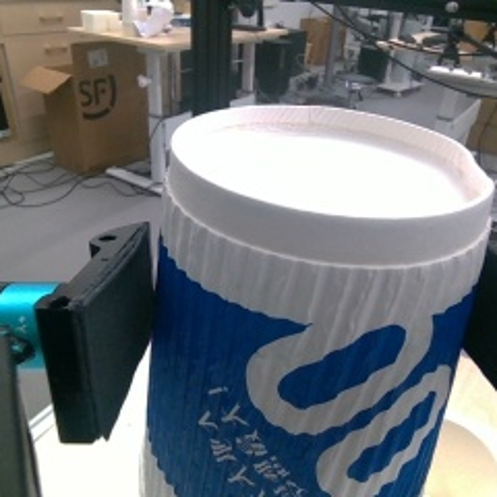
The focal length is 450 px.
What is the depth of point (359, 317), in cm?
6.4
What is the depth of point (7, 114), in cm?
235.0
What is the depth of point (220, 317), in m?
0.07
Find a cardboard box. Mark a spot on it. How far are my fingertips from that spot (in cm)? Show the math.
Where the fingertips would meet: pixel (299, 277), depth ≈ 11.4 cm
Cardboard box: pixel (94, 96), depth ≈ 222.0 cm
Ahead = object depth - fingertip depth = 222.0 - 11.4 = 210.6 cm
Right of the fingertips ≈ -83.7 cm
Down from the fingertips ≈ -76.0 cm
Distance = √(ahead² + right² + down²) = √(210.6² + (-83.7)² + (-76.0)²) = 239.0 cm
